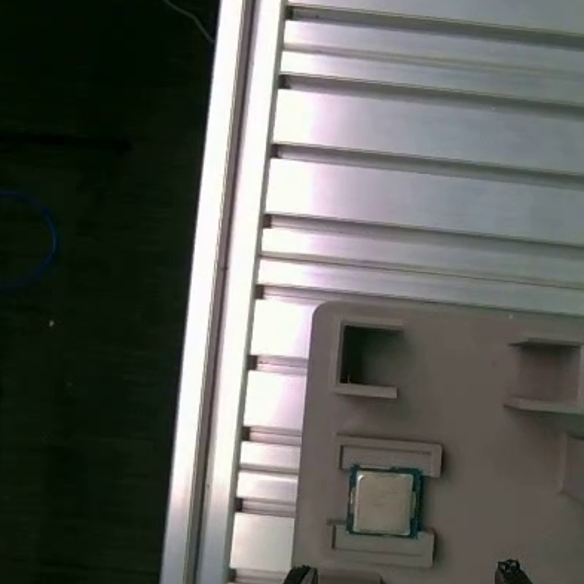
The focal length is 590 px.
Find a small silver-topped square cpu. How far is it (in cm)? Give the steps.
Location: (384, 494)
Edges: (349, 499), (420, 503)
Apparent span = √((420 − 349)² + (503 − 499)²) = 71 px
True span ≈ 3.8 cm
Depth = focal length × true span / apparent span = 590 × 3.8 / 71 = 31.6 cm
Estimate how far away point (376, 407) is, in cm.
32.3
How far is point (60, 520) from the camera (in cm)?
116.8
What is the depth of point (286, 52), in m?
0.331
